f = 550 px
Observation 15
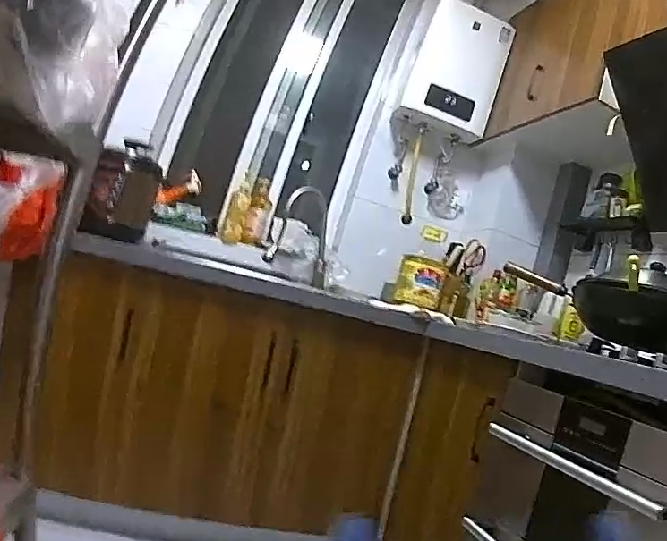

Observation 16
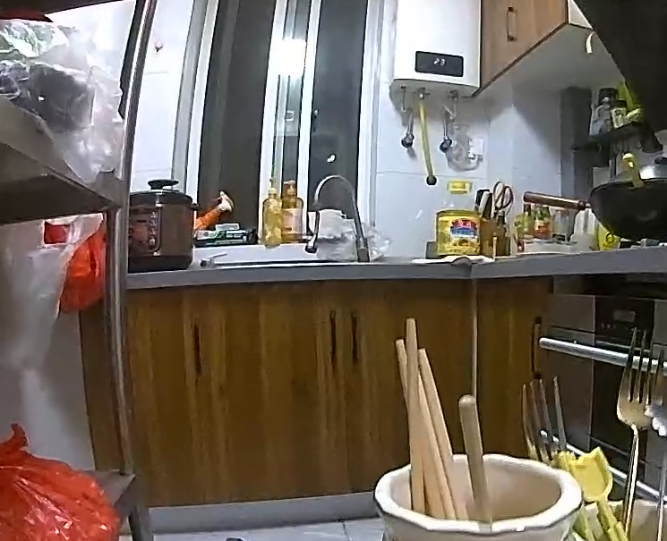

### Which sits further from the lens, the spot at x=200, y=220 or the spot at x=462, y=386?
spot at x=200, y=220

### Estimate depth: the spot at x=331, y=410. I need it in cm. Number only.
160

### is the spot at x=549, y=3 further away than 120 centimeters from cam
Yes

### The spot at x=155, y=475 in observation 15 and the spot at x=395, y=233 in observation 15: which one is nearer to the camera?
spot at x=155, y=475 in observation 15

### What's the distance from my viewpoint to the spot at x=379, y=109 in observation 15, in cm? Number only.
223

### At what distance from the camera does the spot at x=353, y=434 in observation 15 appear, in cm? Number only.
153

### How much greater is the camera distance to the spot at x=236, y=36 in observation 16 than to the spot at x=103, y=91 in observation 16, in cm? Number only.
178

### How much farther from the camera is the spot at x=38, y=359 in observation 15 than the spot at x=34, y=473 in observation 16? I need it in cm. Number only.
10

